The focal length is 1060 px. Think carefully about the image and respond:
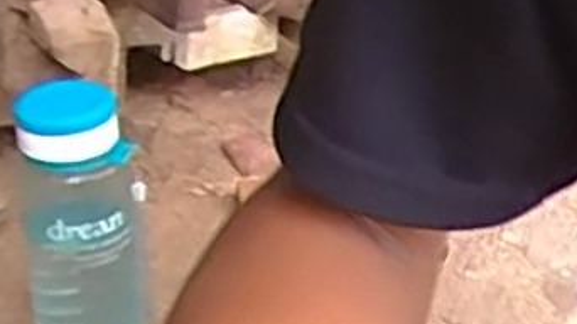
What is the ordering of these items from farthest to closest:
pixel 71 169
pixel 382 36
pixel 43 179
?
pixel 43 179 → pixel 71 169 → pixel 382 36

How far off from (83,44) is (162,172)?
1.166ft

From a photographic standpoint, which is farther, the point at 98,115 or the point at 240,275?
the point at 98,115

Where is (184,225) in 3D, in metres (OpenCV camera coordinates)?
(-0.096, 0.059, 1.010)

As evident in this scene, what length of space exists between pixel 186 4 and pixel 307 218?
50.1 cm

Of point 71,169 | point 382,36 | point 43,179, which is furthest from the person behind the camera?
point 43,179

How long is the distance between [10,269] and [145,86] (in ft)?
1.129

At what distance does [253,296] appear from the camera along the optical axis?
0.983 feet

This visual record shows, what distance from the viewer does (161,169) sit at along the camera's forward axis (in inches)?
43.65

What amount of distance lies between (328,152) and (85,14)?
20.56 inches

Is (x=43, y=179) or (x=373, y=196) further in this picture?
(x=43, y=179)

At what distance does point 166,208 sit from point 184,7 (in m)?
0.273

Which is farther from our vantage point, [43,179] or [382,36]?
[43,179]

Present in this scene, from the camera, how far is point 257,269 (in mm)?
306

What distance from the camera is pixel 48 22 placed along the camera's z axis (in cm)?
77.4

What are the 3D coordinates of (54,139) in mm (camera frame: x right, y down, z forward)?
(-147, -15, 693)

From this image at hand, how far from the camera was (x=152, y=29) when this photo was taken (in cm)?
107.3

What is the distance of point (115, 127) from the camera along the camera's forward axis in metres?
0.732

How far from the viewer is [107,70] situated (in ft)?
2.629

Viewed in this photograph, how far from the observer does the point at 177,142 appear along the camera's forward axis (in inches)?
45.94

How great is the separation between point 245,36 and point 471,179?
2.943 feet

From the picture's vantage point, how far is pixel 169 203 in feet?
3.347

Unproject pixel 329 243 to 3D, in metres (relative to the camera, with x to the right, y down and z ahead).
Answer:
(0.012, 0.024, 0.318)
